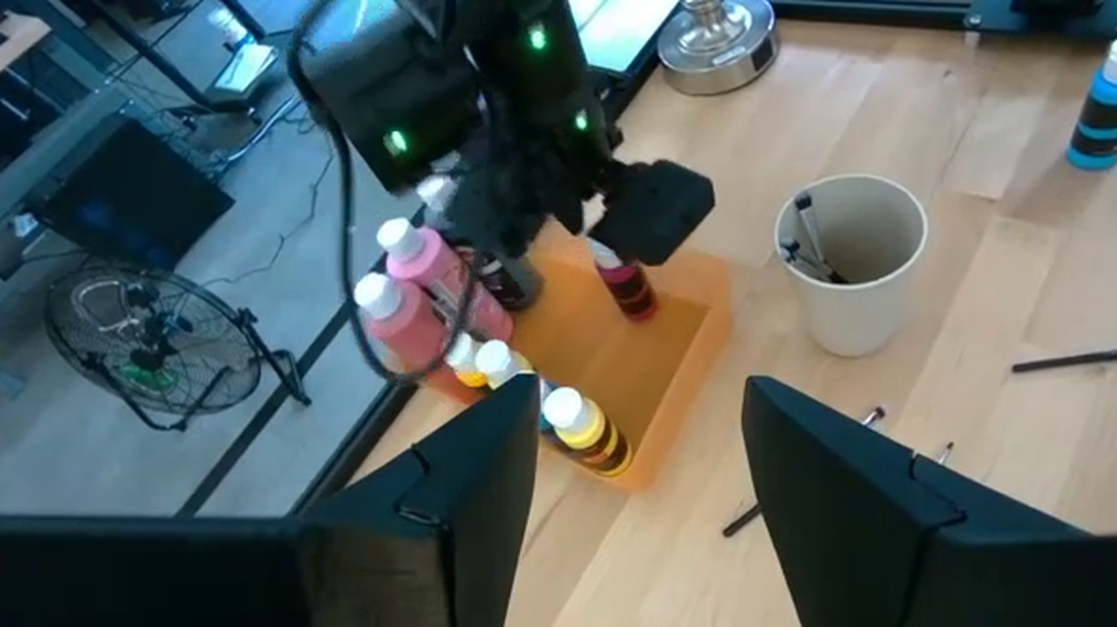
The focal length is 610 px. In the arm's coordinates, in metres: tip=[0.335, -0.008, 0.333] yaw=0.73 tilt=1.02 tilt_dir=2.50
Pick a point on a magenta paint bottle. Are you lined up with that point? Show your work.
Magenta paint bottle: pixel (627, 290)
Spot straight below the gripper: below the picture
Error right in the picture ≈ -0.070 m
Error up in the picture ≈ 0.248 m
Picture right, in the arm's axes = (cos(yaw), sin(yaw)) = (cos(0.73), sin(0.73)) = (0.745, 0.667)
Picture up, in the arm's axes = (-sin(yaw), cos(yaw)) = (-0.667, 0.745)
Move = error right · picture right + error up · picture up = -0.070 · (0.745, 0.667) + 0.248 · (-0.667, 0.745) = (-0.218, 0.138) m
New position = tip + move = (0.335, -0.008) + (-0.218, 0.138) = (0.117, 0.130) m
Distance to move = √((-0.218)² + 0.138²) = 0.258 m
Lined up (within 0.02 m)? 0.258 ≥ 0.02, so no
